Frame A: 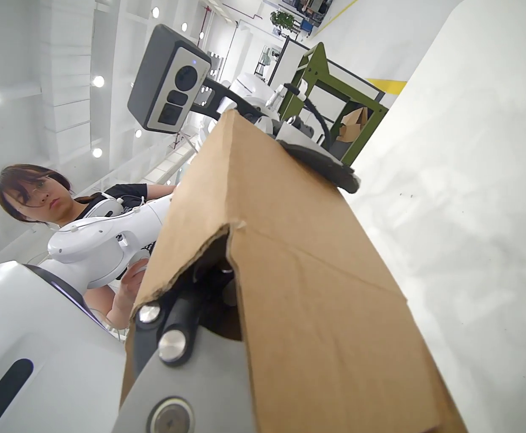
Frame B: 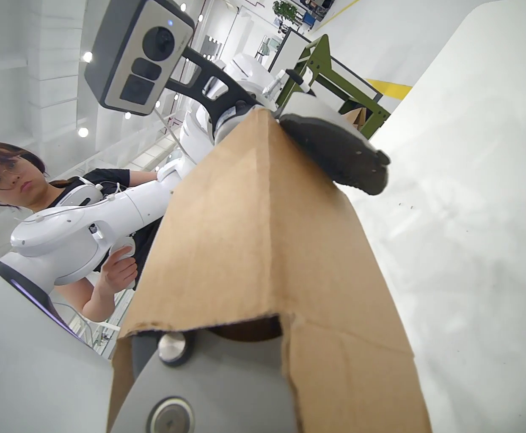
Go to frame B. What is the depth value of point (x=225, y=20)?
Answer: It's roughly 3.94 meters from the lens.
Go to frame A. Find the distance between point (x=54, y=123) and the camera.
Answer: Estimated at 2.85 meters.
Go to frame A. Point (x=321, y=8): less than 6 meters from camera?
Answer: Yes.
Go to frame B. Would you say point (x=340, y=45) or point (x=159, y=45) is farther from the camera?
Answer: That's point (x=340, y=45).
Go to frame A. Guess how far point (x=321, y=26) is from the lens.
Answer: 3.12 meters.
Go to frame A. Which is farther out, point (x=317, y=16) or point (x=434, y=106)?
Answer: Point (x=317, y=16), it's more distant.
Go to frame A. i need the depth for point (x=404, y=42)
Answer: 1.18 meters or so.
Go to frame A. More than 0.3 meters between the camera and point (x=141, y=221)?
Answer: Yes.
